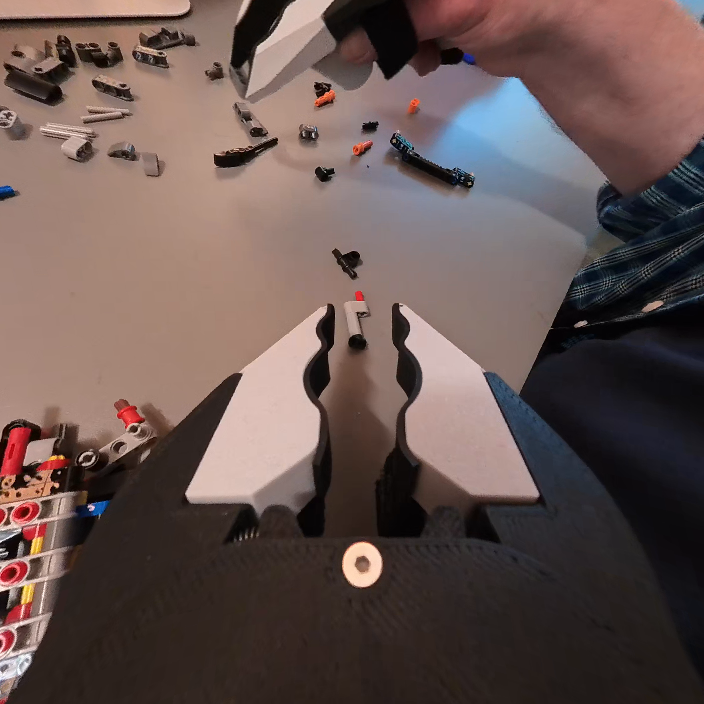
Where along the depth axis is the black pin connector at (346, 262), counting from the camera in mm? A rough figure will do. Spell it out. Two hundred fourteen millimetres.
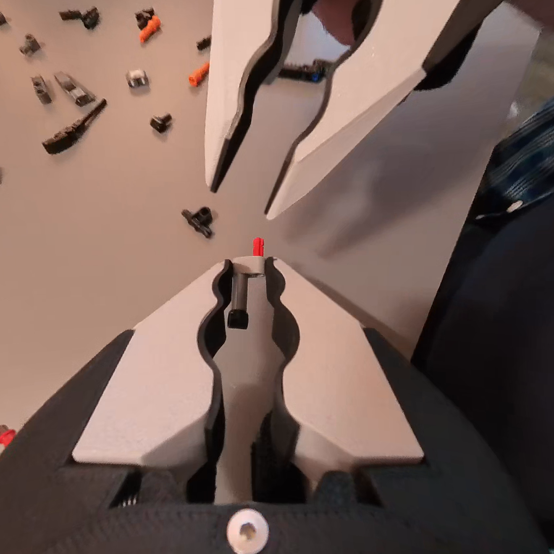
Where along the depth axis is the grey connector at (250, 266), counting from the camera in mm? A rough figure will do. Spell it out. One hundred forty-six millimetres.
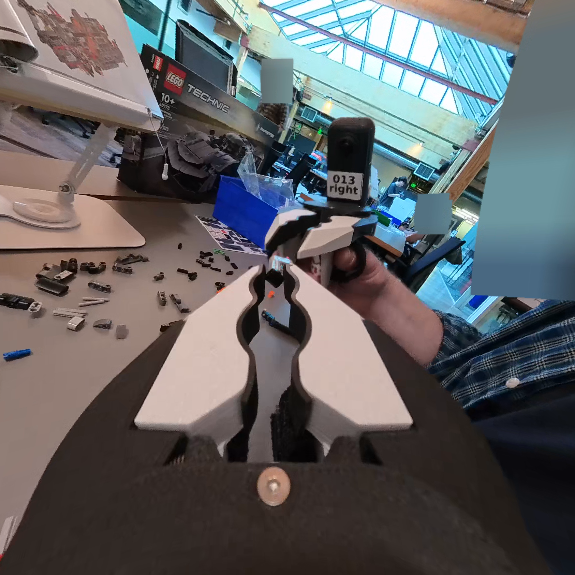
Where along the depth axis is the sticker sheet at (228, 237), counting from the camera in mm? A rough figure will do. Spell it out. Six hundred twenty-nine millimetres.
